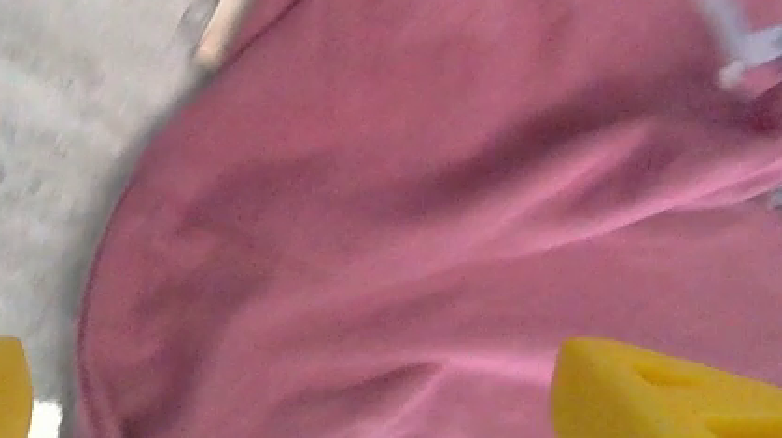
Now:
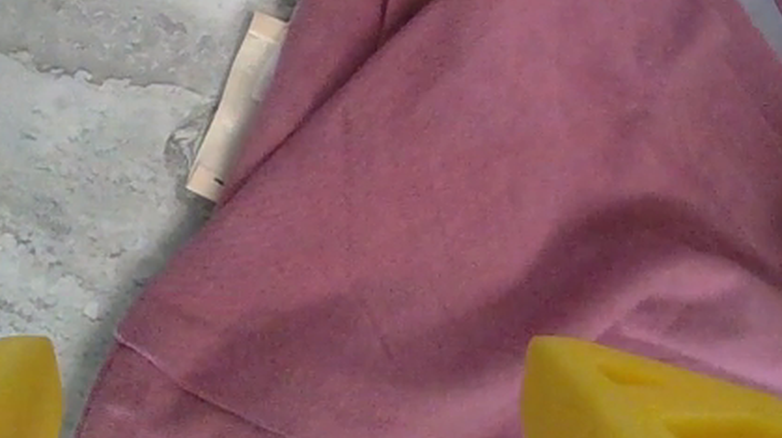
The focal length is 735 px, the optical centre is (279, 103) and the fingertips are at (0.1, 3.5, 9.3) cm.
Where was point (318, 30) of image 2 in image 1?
out of view
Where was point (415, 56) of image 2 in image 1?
out of view
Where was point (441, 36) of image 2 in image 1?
out of view
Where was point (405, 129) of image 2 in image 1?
[374, 18]
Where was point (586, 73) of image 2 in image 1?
out of view
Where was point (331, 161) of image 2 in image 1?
[313, 40]
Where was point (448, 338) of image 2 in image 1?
[410, 191]
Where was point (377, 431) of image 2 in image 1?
[349, 253]
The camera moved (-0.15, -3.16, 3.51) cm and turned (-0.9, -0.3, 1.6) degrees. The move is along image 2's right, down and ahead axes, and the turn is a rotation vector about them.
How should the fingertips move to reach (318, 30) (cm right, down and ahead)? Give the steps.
Match in image 1: out of view, so can't triangulate
Depth ≈ 15.2 cm
Right of the camera = (x - centre x) * depth / focal length = (318 - 279) * 15.2 / 735 = 0.8 cm
Down from the camera = (y - centre y) * depth / focal length = (30 - 103) * 15.2 / 735 = -1.5 cm
Offset = (right, down, depth) - fingertips = (0.8, -1.5, 15.2) - (0.1, 3.5, 9.3) = (0.7, -5.0, 5.9) cm
Between the fingers? no
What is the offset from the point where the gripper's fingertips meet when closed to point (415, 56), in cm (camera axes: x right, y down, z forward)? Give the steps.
Match in image 1: out of view, so can't triangulate
Depth ≈ 15.7 cm
Right of the camera = (x - centre x) * depth / focal length = (415 - 279) * 15.7 / 735 = 2.9 cm
Down from the camera = (y - centre y) * depth / focal length = (56 - 103) * 15.7 / 735 = -1.0 cm
Offset = (right, down, depth) - fingertips = (2.9, -1.0, 15.7) - (0.1, 3.5, 9.3) = (2.8, -4.5, 6.4) cm
Between the fingers? no
